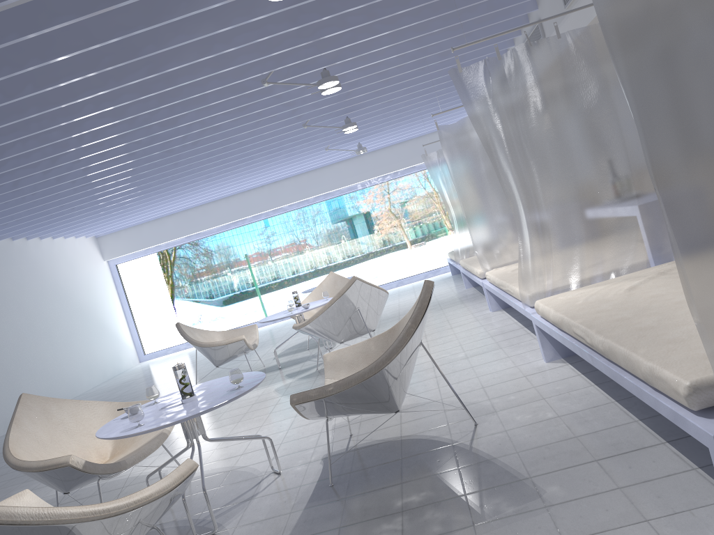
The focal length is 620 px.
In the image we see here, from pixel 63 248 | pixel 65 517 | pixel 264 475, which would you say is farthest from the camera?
pixel 63 248

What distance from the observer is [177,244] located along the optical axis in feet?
37.5

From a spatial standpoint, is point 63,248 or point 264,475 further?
point 63,248

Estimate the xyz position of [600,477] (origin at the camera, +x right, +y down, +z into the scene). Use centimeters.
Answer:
(85, 74, 217)

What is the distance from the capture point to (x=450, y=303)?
7302 mm

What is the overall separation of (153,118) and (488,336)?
3.27 metres

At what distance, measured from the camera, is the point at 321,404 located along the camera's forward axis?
273cm

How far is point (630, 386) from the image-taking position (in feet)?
7.11

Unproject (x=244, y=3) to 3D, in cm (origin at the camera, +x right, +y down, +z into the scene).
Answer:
(-66, -154, 361)

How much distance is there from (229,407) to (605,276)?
10.4 ft

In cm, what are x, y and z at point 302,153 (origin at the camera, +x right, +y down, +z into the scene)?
(-81, -170, 924)

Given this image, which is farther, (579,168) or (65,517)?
(579,168)

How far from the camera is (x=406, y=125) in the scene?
946cm

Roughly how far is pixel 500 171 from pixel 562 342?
1202 millimetres

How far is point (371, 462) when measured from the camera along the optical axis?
296cm

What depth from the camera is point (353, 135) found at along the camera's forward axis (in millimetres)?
8824

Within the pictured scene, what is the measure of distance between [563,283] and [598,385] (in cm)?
85

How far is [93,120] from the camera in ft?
15.7

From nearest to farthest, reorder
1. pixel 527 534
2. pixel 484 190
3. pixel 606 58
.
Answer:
pixel 527 534 → pixel 606 58 → pixel 484 190

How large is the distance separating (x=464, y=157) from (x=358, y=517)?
4.15 m

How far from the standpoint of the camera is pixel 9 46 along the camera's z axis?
337 cm

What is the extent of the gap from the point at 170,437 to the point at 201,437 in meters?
0.43

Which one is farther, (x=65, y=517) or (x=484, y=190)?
(x=484, y=190)
